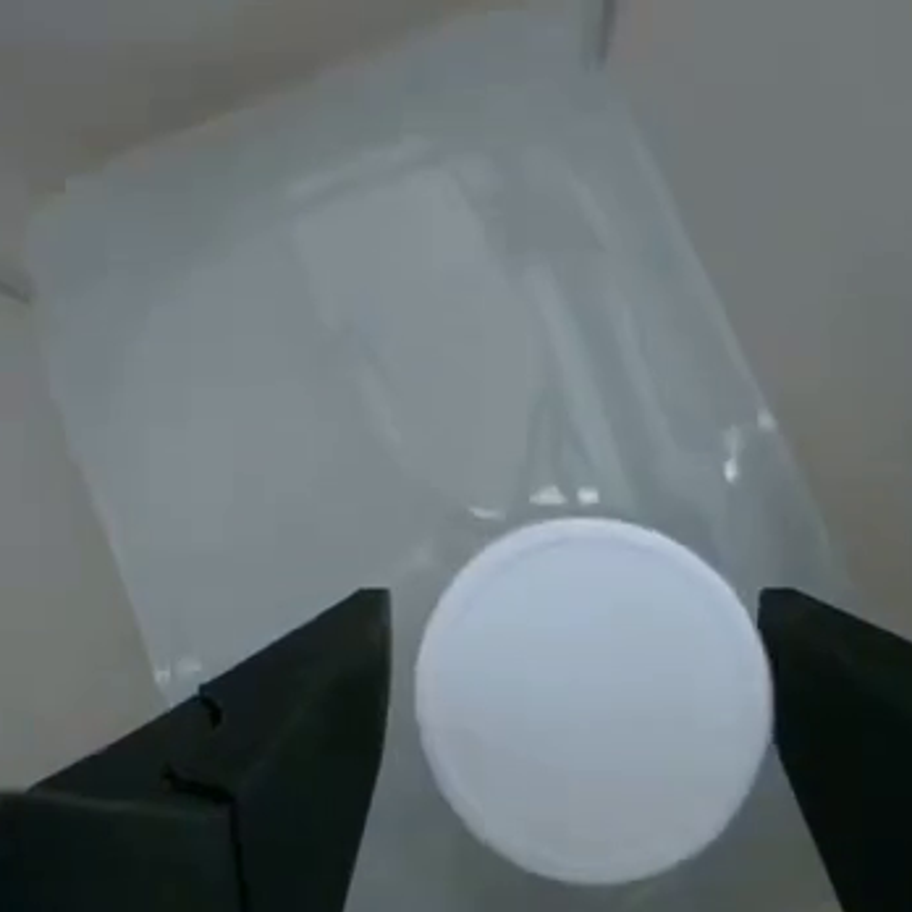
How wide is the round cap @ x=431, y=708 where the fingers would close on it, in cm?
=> 3.5 centimeters
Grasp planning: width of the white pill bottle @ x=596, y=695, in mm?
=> 35 millimeters
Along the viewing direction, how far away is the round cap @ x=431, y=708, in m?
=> 0.084 meters
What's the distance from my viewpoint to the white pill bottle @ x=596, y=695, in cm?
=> 8.4 centimeters
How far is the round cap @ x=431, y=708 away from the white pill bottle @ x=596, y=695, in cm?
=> 1.6 centimeters
